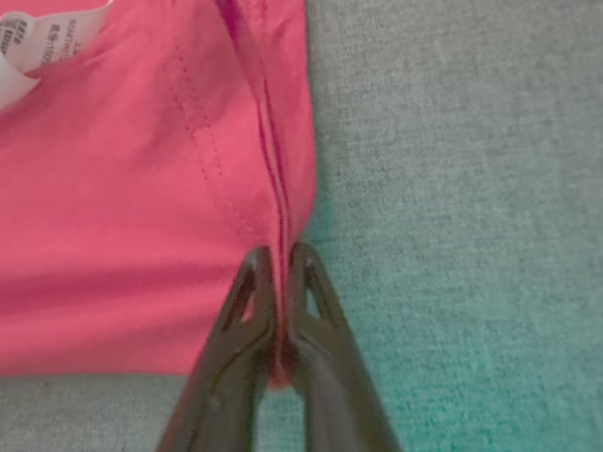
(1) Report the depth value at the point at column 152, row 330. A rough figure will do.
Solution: It's 11 centimetres away.
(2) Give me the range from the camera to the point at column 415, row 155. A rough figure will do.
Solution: I'd say 12 centimetres.
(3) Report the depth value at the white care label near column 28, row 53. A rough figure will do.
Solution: Depth: 13 centimetres.
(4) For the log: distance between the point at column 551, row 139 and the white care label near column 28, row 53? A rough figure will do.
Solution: Just about 14 centimetres.
